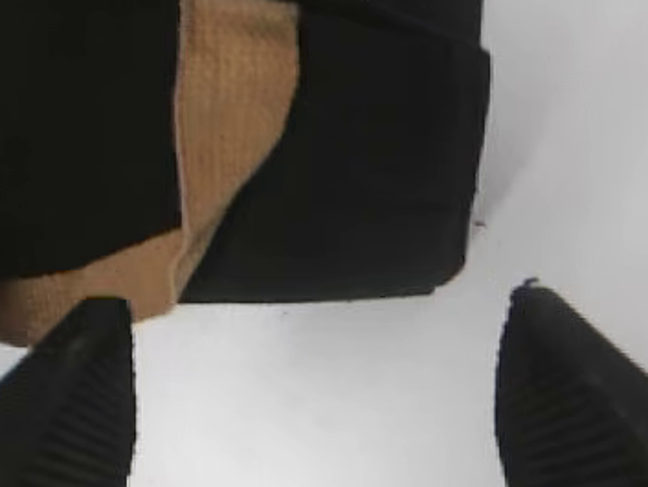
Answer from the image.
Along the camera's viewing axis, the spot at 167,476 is 0.367 m out.
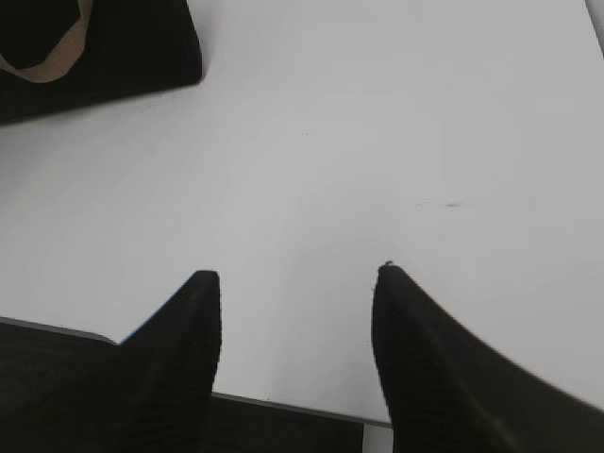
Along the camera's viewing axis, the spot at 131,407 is 0.064 m out.
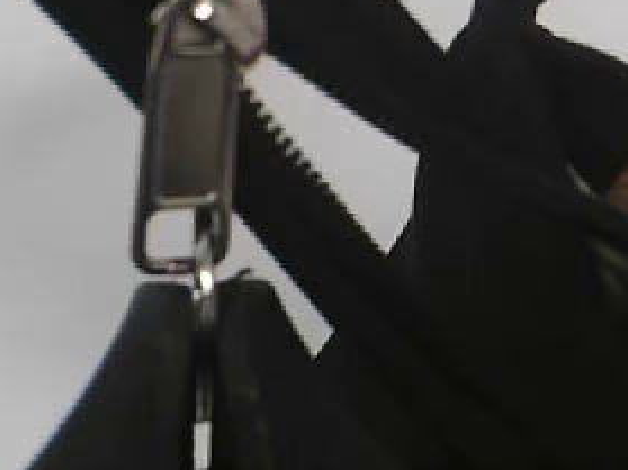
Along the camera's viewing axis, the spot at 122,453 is 0.085 m out.
